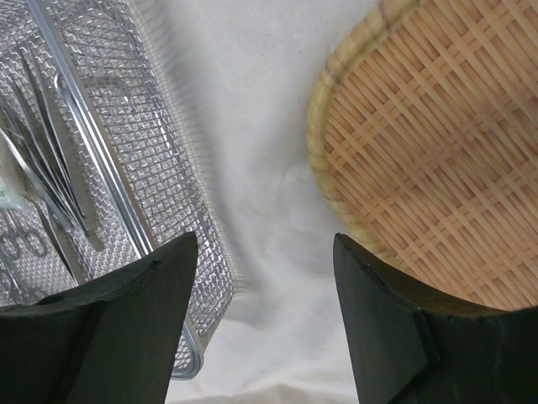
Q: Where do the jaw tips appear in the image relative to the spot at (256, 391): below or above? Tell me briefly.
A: The jaw tips appear above the spot at (256, 391) in the image.
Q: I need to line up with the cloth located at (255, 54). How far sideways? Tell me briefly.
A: Roughly 0.3 in left.
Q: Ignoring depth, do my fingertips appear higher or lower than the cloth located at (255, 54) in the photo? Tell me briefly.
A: The fingertips are lower in the photo.
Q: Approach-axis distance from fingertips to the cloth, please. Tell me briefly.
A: 3.7 in along the approach axis.
